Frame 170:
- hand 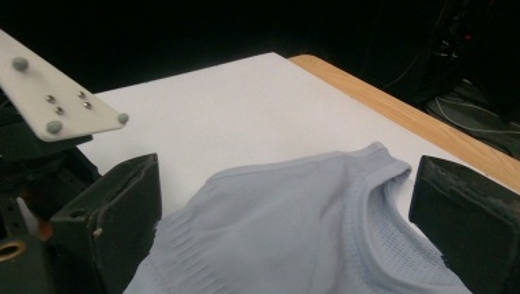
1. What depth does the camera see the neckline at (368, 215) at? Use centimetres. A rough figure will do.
approximately 24 cm
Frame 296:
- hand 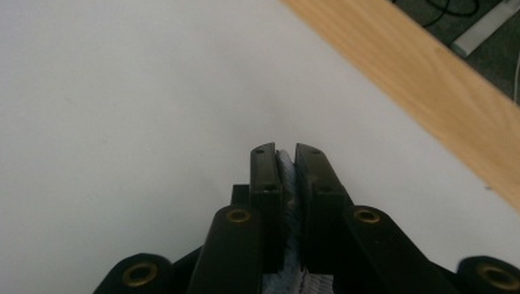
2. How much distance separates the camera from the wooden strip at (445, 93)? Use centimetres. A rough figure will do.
approximately 23 cm
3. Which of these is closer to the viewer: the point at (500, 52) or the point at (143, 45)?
the point at (143, 45)
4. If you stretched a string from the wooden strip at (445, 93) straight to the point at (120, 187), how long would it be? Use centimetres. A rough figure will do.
approximately 24 cm
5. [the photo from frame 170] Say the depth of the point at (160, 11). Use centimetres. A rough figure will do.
approximately 79 cm
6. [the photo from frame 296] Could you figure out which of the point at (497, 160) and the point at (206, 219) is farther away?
the point at (497, 160)
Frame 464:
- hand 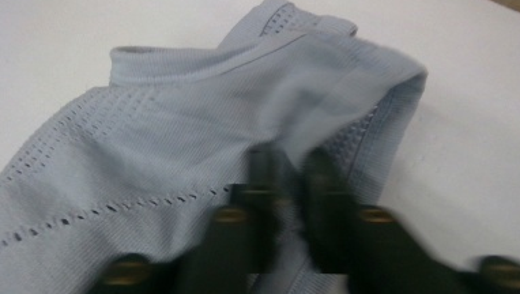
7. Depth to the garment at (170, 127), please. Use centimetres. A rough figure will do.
approximately 12 cm
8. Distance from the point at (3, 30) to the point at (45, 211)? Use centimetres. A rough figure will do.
approximately 13 cm
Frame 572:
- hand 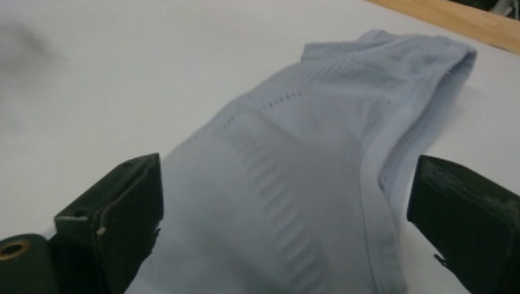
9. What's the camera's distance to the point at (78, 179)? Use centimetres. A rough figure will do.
approximately 22 cm
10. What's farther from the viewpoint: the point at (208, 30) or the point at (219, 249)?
the point at (208, 30)
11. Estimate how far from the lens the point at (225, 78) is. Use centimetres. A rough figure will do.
approximately 29 cm
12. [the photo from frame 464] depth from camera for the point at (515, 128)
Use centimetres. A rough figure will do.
approximately 14 cm
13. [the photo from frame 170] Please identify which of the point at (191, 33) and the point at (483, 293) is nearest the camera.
the point at (483, 293)
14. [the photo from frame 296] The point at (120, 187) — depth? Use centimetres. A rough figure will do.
approximately 15 cm
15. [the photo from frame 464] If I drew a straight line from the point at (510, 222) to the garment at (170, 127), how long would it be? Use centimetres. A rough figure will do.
approximately 15 cm
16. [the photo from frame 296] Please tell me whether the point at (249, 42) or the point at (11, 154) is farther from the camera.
the point at (249, 42)
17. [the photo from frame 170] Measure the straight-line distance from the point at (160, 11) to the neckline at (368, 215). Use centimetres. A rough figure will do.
approximately 77 cm
